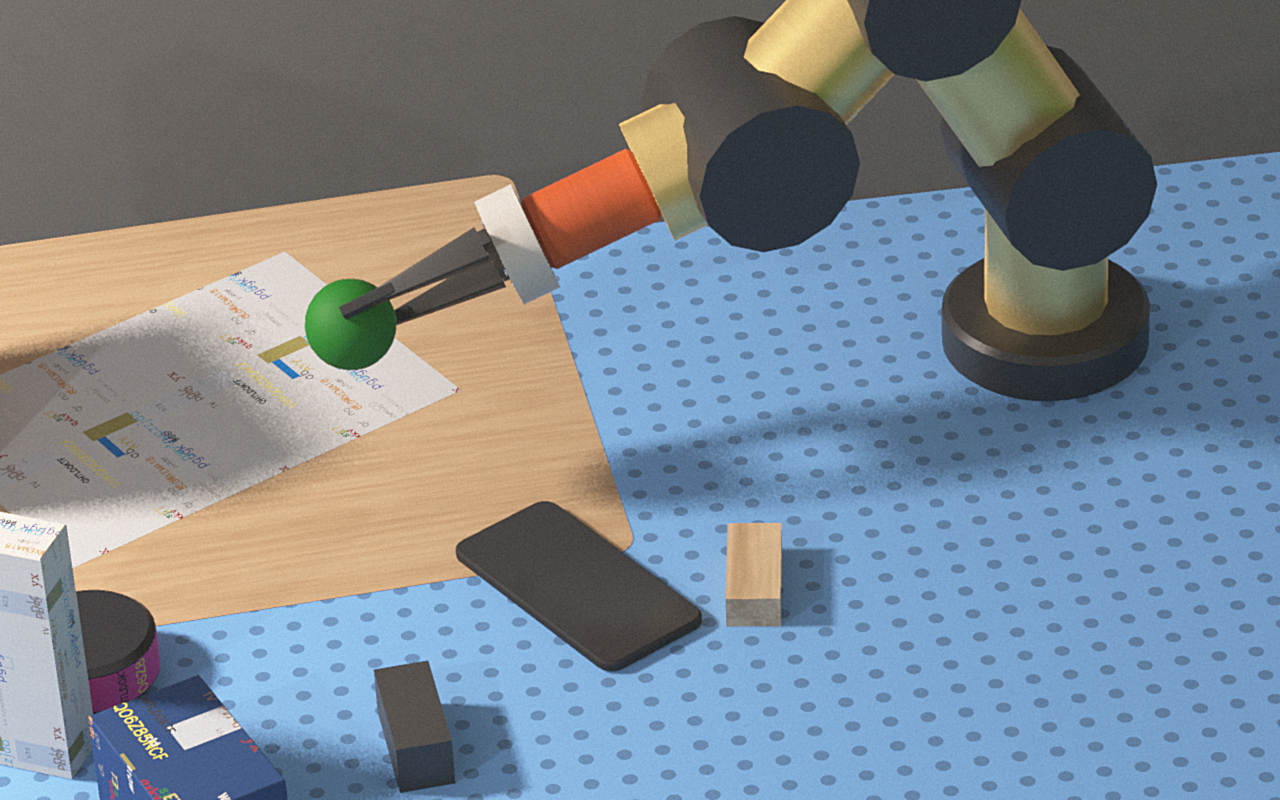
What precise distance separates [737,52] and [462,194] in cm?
42.9

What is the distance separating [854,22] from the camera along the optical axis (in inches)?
113.33

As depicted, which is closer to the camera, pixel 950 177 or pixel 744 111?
pixel 744 111

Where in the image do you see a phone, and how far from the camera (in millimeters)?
(578, 586), 2913 millimeters

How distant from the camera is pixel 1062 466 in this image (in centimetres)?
300.8

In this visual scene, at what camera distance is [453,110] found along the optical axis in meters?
3.595

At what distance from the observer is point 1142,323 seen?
121.05 inches

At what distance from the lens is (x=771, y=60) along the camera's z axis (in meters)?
2.888

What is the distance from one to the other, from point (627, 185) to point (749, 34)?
122 millimetres

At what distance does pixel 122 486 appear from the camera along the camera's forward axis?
302.9 cm

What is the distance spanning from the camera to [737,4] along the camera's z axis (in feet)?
11.734

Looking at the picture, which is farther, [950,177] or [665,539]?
[950,177]

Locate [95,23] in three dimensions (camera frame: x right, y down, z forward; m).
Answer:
(-0.402, -0.278, 3.506)

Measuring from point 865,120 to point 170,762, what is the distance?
1127mm

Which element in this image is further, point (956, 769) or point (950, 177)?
point (950, 177)

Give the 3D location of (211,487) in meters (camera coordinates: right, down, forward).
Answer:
(-0.273, 0.056, 3.024)

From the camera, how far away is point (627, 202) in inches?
114.29

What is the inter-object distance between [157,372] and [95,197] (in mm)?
492
